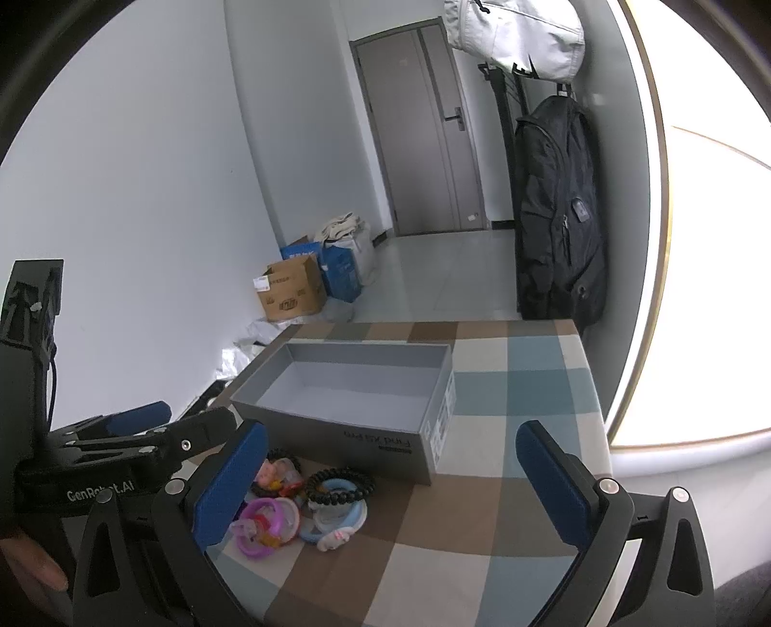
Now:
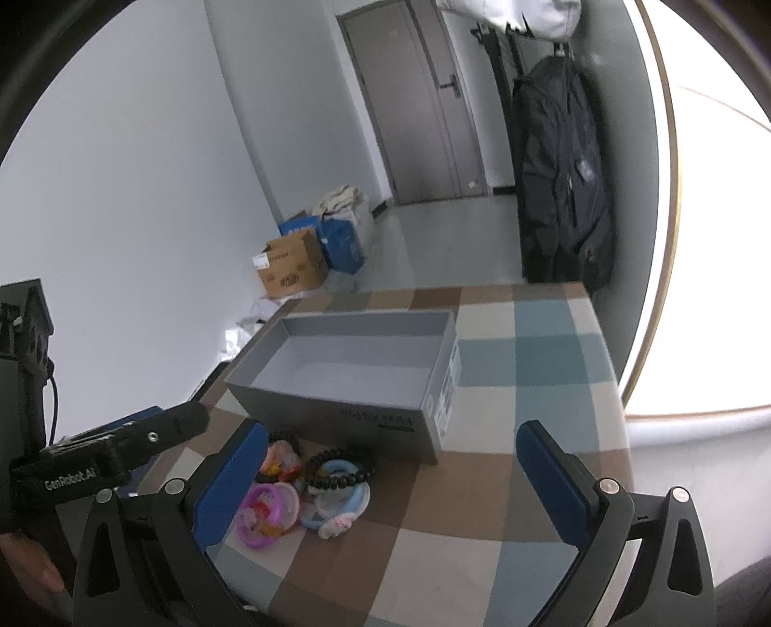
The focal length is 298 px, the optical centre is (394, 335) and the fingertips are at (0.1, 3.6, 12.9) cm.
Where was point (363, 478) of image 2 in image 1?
[361, 495]
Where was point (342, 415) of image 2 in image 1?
[344, 436]
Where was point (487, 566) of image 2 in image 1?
[477, 579]
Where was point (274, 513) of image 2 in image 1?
[275, 525]
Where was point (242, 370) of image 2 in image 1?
[247, 390]
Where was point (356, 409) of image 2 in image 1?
[358, 431]
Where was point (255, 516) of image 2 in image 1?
[255, 527]
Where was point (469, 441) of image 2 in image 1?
[462, 464]
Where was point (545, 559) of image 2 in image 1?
[533, 572]
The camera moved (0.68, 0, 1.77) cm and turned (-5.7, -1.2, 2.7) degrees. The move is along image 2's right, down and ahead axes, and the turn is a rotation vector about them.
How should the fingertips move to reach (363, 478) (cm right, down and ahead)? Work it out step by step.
In image 1: (361, 495)
Lens distortion: too large to triangulate
Depth by eye ≈ 17.7 cm
Right of the camera ≈ -2.0 cm
Down from the camera ≈ 9.3 cm
Offset = (right, down, depth) - fingertips = (-2.0, 9.3, 17.7) - (0.1, 3.6, 12.9) = (-2.1, 5.7, 4.8) cm
Would closing now pinch that exact spot? no
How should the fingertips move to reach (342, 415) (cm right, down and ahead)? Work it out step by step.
In image 1: (344, 436)
Lens distortion: small
Corrected for the turn = (344, 436) rotated by (5.7, 1.2, -2.7) degrees = (356, 406)
Parallax in x = 356 - 342 = 14 px
Pixels from centre = 356 - 394 = -38 px
Depth = (focal length × move right - pixels from centre × move ahead) / parallax = (298 × 0.68 - (-38) × 1.77) / 14 = (202.64 - (-67.26)) / 14 = 269.9 / 14 = 19.3 cm
Right of the camera ≈ -3.5 cm
Down from the camera ≈ 5.4 cm
Offset = (right, down, depth) - fingertips = (-3.5, 5.4, 19.3) - (0.1, 3.6, 12.9) = (-3.6, 1.8, 6.4) cm
Would closing now pinch that exact spot? no
